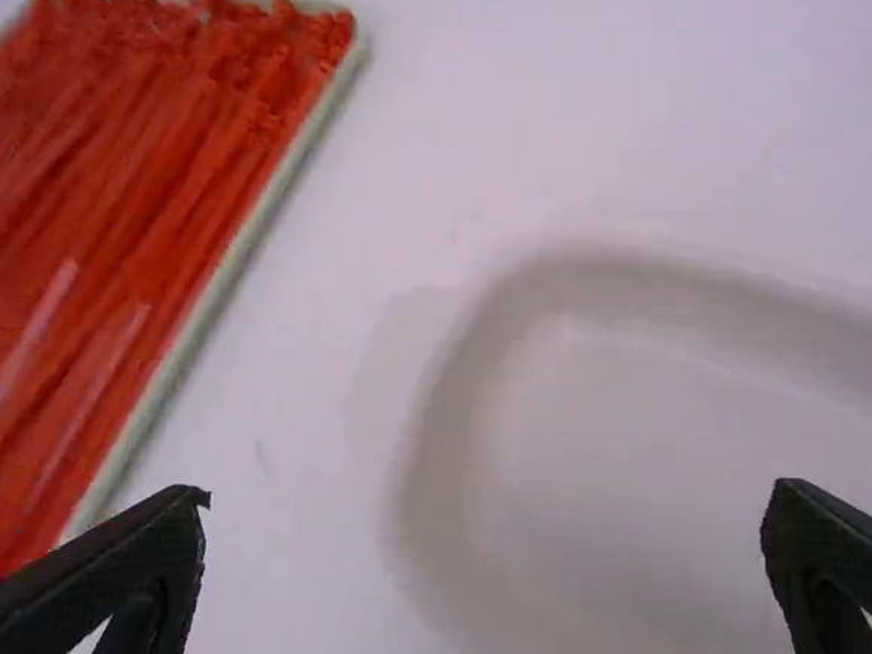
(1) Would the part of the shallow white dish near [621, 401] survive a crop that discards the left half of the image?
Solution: yes
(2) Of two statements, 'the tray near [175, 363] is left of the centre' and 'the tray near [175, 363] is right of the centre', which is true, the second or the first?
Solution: the first
